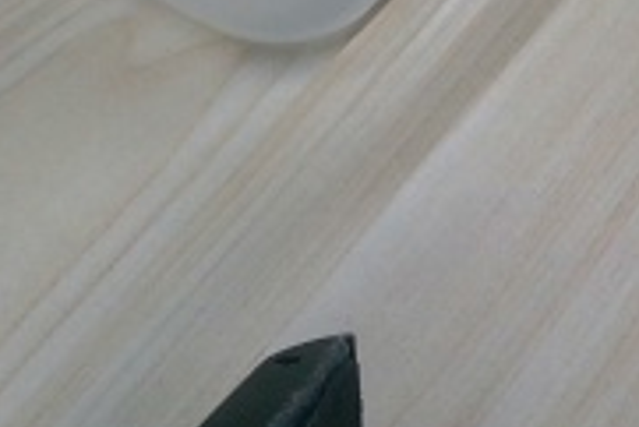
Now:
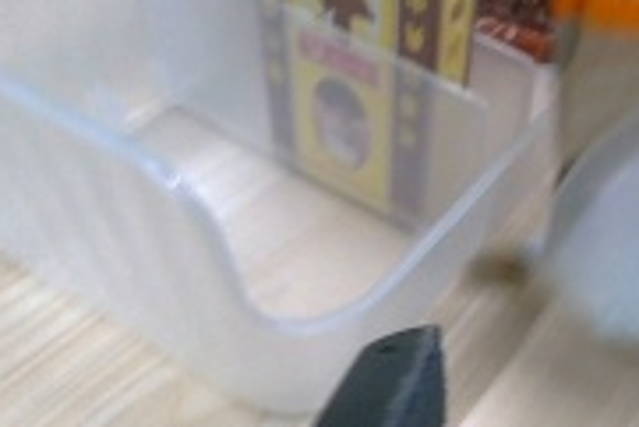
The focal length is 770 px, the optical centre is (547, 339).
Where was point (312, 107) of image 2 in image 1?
out of view
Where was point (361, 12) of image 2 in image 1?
out of view
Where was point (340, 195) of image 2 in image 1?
out of view
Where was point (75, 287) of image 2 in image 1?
out of view
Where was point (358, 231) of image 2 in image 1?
out of view
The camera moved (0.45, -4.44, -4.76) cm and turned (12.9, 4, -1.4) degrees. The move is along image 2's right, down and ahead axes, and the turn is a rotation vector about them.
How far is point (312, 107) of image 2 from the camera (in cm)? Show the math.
Same point in image 1: out of view, so can't triangulate
Depth ≈ 23.7 cm
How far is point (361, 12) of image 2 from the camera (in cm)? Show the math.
Same point in image 1: out of view, so can't triangulate
Depth ≈ 20.6 cm
